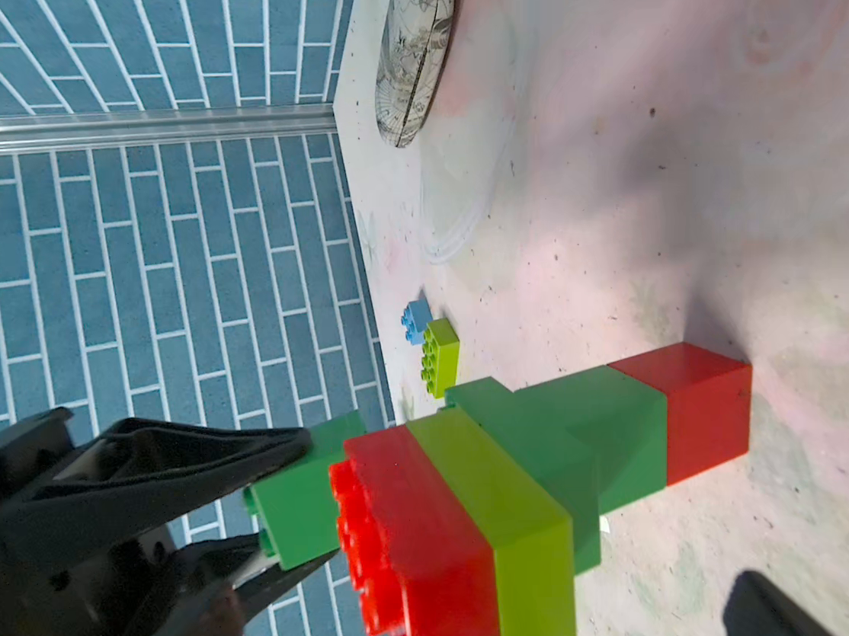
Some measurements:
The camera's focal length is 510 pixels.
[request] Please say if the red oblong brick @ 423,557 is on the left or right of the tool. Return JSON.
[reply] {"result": "left"}
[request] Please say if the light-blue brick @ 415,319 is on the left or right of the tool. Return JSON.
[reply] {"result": "left"}
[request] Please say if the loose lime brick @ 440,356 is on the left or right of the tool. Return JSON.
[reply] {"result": "left"}
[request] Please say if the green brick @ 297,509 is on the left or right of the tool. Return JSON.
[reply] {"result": "left"}
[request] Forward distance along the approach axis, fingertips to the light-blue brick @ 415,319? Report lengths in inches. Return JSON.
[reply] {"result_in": 15}
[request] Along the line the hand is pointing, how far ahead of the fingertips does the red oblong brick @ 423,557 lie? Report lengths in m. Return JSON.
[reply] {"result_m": 0.01}
